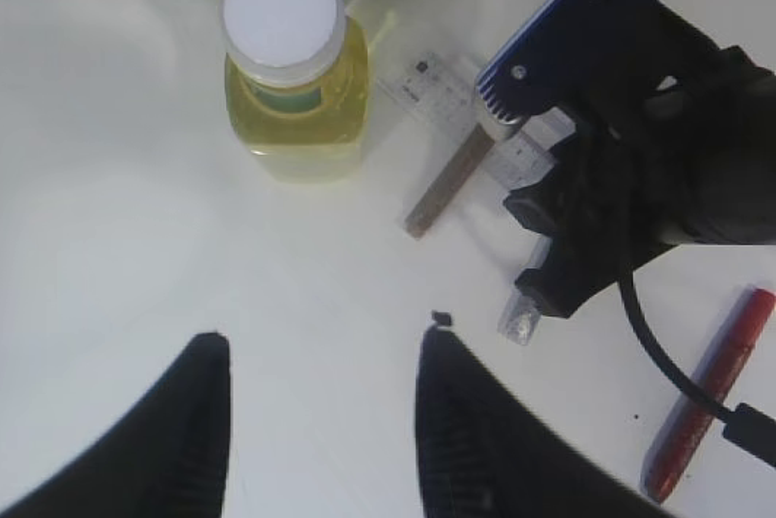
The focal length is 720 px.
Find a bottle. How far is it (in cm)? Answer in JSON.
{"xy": [298, 80], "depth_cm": 23.8}
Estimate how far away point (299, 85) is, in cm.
24.4
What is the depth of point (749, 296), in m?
0.405
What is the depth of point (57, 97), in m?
0.437
